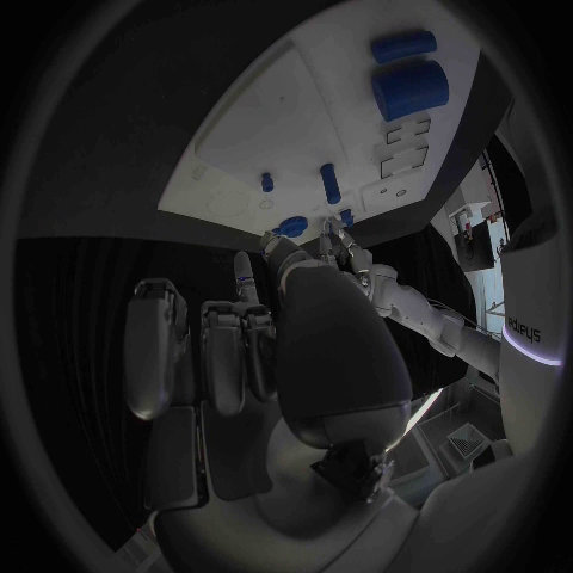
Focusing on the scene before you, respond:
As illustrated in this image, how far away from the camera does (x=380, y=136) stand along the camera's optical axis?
0.451 feet

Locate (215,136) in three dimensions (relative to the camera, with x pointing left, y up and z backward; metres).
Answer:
(0.054, 0.096, -0.101)

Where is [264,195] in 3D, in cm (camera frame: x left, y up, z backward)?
(2.6, 10.6, -22.0)

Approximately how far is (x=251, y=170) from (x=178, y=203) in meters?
0.112

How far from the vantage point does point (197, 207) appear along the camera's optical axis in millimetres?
202

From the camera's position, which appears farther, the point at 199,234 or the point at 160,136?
the point at 199,234

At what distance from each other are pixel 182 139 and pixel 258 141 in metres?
0.075

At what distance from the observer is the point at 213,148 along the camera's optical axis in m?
0.111

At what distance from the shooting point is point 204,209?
0.213 metres

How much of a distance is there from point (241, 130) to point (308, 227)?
11.04 inches

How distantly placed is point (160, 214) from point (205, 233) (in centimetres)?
10.5

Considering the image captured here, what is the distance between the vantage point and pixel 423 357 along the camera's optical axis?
1.021m

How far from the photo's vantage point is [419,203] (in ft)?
1.027

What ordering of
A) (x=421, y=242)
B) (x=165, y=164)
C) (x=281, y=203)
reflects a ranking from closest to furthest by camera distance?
(x=165, y=164) < (x=281, y=203) < (x=421, y=242)

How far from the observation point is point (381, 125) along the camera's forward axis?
121 millimetres

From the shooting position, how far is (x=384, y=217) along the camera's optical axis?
0.396 m

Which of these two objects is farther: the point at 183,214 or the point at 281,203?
the point at 281,203

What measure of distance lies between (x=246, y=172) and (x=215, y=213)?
0.103 metres

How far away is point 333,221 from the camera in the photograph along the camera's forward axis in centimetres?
32.6

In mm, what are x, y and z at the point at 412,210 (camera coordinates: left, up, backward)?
(-379, 176, -360)

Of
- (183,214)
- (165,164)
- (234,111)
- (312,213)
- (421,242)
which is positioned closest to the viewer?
(234,111)

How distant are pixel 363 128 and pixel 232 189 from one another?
0.168 m

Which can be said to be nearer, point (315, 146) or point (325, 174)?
point (315, 146)
